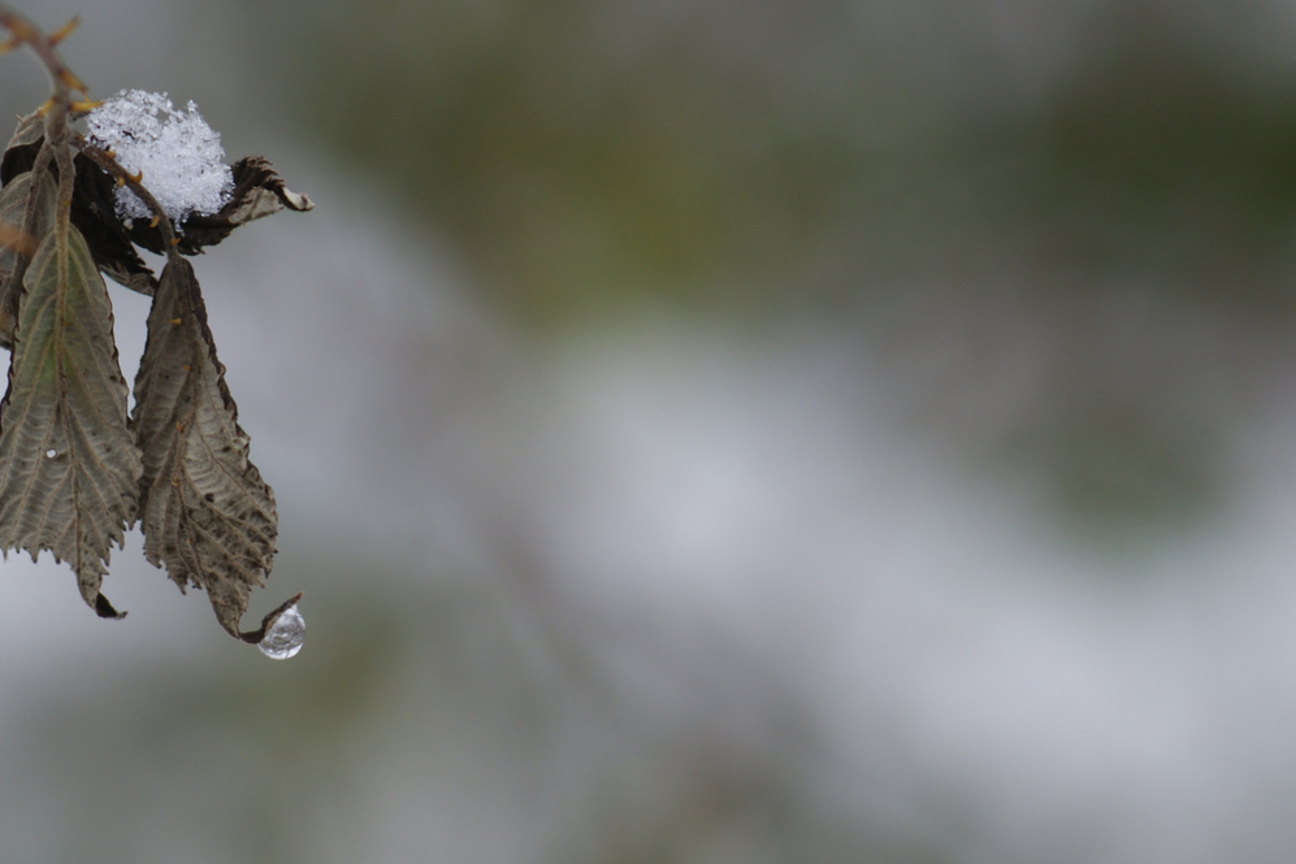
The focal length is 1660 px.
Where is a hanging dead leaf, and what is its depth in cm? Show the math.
Position in the image: (63, 417)
Endpoints: (63, 153), (92, 606)
Span in pixels = sqrt((92 - 63)^2 + (606 - 153)^2) = 454 px
True span: about 3.9 cm
Depth = focal length * true span / span in pixels = 1660 * 3.9 / 454 = 14.3 cm
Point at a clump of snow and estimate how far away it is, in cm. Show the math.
Position in the image: (163, 153)
Endpoints: (104, 100), (222, 205)
Span in pixels = sqrt((222 - 104)^2 + (205 - 100)^2) = 158 px
True span: about 1.5 cm
Depth = focal length * true span / span in pixels = 1660 * 1.5 / 158 = 15.8 cm
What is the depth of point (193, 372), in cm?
14.9
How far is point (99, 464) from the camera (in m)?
0.145
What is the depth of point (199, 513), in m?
0.150
